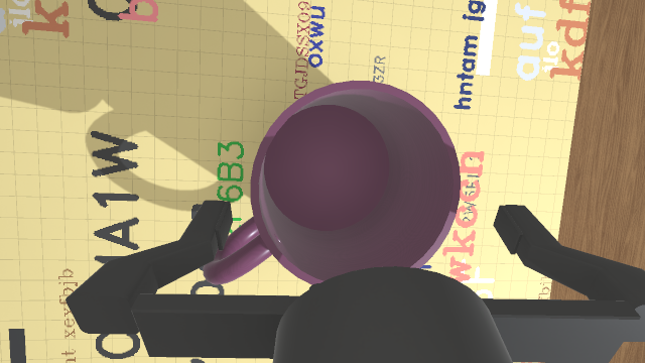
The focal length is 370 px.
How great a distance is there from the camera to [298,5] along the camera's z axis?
0.677ft

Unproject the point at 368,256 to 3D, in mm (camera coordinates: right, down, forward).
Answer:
(21, 35, 171)

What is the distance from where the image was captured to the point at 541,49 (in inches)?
8.99

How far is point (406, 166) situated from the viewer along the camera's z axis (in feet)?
0.63

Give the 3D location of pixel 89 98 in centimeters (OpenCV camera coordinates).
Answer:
(-12.5, -4.5, 19.9)

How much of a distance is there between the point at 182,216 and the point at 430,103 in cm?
16.1

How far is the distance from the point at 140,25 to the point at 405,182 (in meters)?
0.16

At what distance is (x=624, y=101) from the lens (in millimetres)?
1231

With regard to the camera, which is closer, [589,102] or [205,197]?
[205,197]

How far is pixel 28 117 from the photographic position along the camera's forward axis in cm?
19.6

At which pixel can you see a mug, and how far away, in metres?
[347,187], 0.220 metres

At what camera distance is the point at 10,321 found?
0.21m

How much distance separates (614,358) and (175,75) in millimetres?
1784

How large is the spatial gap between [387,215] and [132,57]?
0.528 feet

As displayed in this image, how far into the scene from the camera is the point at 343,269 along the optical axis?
0.522 ft

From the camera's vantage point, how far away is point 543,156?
0.781 feet

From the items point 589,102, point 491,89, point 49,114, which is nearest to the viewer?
point 49,114

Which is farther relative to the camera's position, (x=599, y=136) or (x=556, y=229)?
(x=599, y=136)
